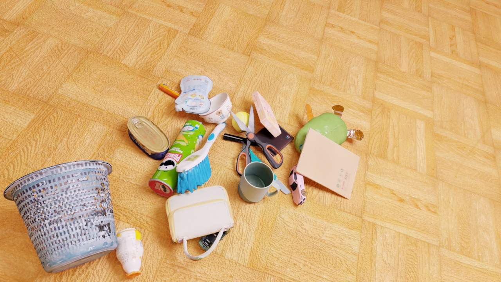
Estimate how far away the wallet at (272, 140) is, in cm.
114.6
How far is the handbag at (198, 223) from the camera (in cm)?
90.2
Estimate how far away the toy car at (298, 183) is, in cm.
106.1
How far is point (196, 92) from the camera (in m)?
1.125
